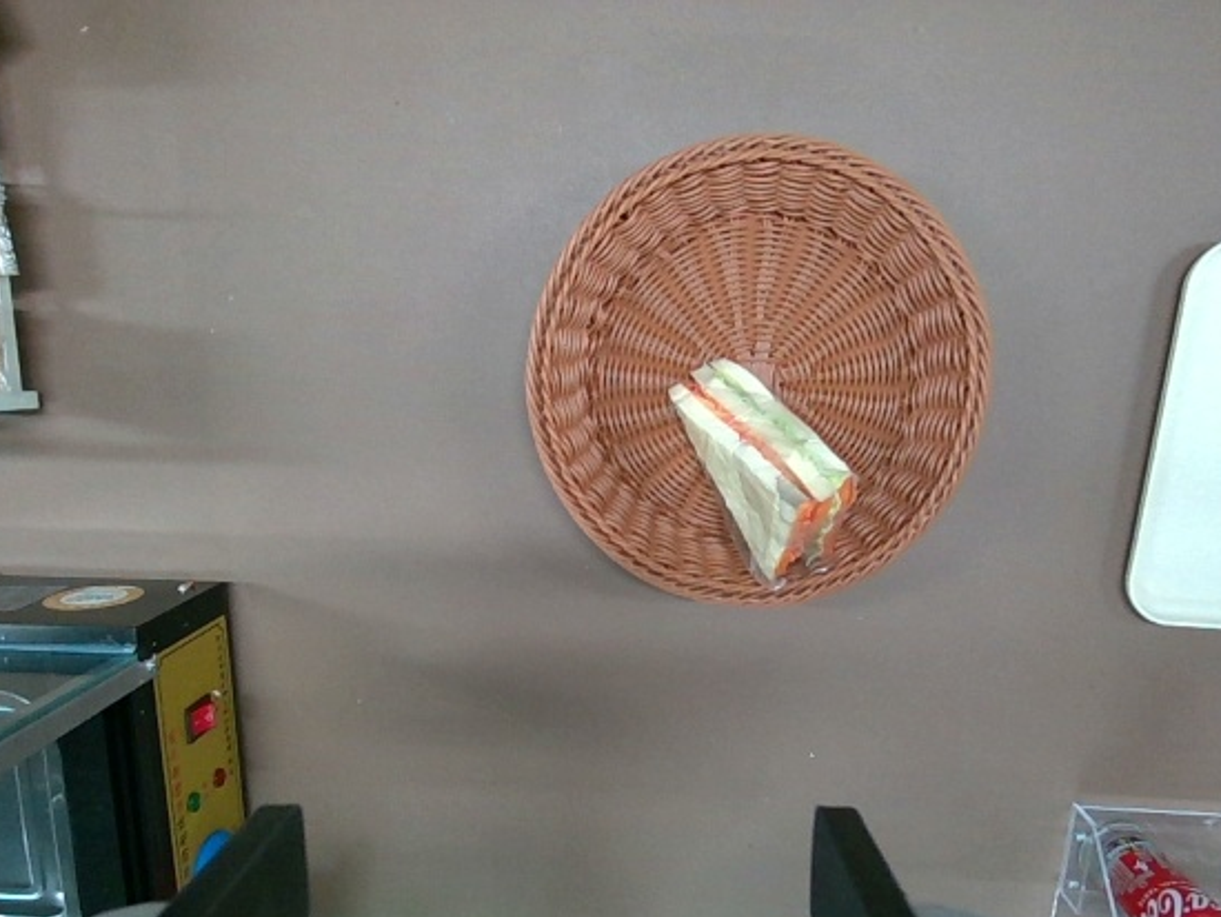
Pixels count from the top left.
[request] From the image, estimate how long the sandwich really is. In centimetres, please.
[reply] About 14.9 cm
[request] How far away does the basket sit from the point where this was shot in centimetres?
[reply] About 57.3 cm
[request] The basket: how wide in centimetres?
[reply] About 29.2 cm
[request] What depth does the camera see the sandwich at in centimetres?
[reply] About 48.9 cm
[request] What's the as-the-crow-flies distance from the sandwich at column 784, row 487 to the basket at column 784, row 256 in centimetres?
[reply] About 18.1 cm
